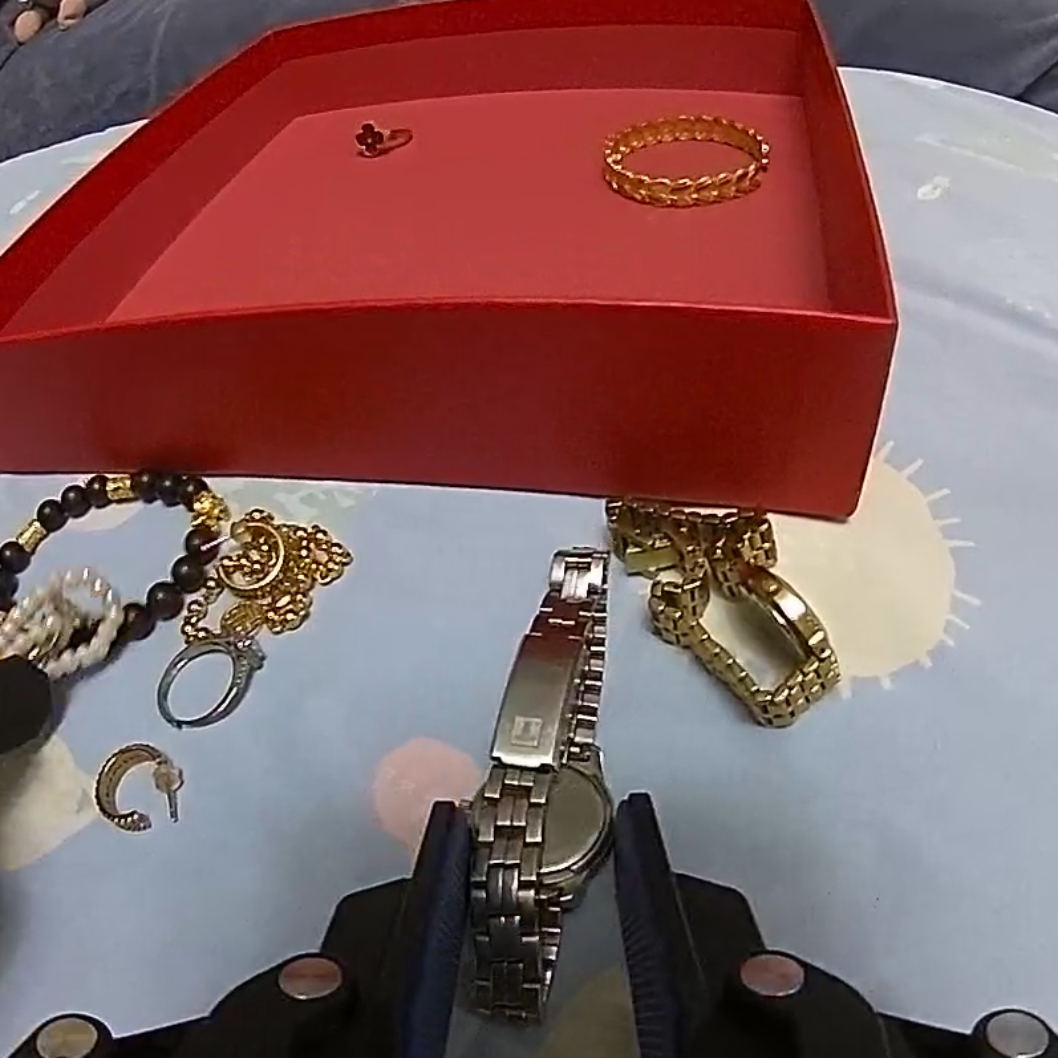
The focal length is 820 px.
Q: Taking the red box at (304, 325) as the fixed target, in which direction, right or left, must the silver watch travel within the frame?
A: left
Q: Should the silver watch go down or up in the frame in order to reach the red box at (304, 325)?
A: up
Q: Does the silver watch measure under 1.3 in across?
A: Yes.
